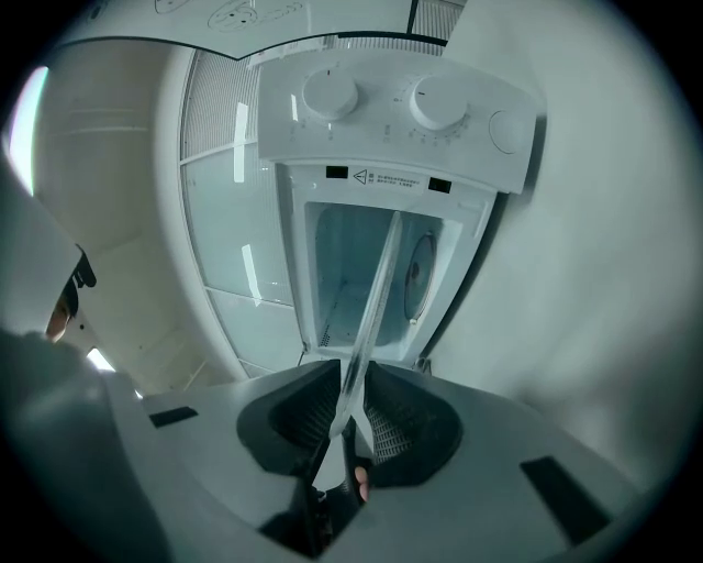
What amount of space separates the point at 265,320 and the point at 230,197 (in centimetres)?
104.1

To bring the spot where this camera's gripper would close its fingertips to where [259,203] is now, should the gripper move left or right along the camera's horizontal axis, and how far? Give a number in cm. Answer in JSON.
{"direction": "left", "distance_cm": 54.2}

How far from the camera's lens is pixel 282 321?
134.2 cm

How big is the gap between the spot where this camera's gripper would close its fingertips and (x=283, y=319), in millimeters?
1365

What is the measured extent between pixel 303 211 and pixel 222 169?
46.22 inches

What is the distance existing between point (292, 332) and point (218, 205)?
45.92 inches

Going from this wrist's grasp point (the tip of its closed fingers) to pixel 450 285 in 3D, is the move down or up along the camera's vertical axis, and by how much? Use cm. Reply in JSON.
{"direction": "up", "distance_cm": 4.8}

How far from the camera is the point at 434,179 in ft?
0.392

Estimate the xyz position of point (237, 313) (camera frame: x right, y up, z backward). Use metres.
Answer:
(-1.114, -0.321, -1.438)

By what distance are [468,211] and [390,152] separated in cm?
9.1

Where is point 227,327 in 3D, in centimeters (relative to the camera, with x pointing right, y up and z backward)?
(-139.8, -52.1, -160.2)

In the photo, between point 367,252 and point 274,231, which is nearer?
point 367,252

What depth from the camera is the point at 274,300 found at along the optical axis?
1.256m

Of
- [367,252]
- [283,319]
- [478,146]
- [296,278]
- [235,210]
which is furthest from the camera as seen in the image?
[283,319]

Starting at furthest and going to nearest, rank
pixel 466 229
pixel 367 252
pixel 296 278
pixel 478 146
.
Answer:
pixel 367 252 > pixel 296 278 > pixel 466 229 > pixel 478 146

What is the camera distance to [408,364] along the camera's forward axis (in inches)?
11.92

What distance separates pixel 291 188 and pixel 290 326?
136.6 cm

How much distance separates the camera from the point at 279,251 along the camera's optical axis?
3.348 ft

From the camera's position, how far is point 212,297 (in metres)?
1.415

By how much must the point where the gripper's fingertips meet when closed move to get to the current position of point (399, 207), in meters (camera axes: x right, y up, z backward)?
(0.053, 0.123, -0.038)

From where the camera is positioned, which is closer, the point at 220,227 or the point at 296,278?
the point at 296,278

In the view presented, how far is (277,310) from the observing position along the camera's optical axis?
129.2cm

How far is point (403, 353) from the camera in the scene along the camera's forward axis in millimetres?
300

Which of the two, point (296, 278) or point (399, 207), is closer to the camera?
point (399, 207)

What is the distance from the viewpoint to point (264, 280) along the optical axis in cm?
117.7

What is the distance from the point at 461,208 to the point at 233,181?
121.7cm

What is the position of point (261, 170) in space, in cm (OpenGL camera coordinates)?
(-50.1, 62.4, -76.9)
